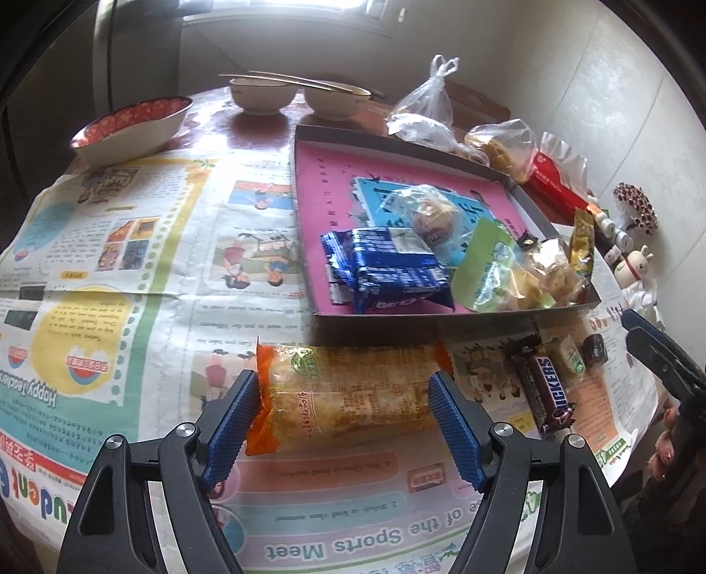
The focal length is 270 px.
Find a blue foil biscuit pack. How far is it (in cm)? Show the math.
Location: (388, 268)
Opposite edges: (334, 272), (442, 266)
Apparent size = sqrt((442 - 334)**2 + (272 - 266)**2) = 108 px
Actual size ~ 6.4 cm
Distance from the camera = focal length * actual size / apparent size = 270 * 6.4 / 108 = 16.0 cm
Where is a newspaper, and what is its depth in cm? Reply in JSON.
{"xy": [145, 276], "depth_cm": 13.9}
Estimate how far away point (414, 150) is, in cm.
27.8
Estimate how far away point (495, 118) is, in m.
0.939
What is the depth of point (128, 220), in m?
0.160
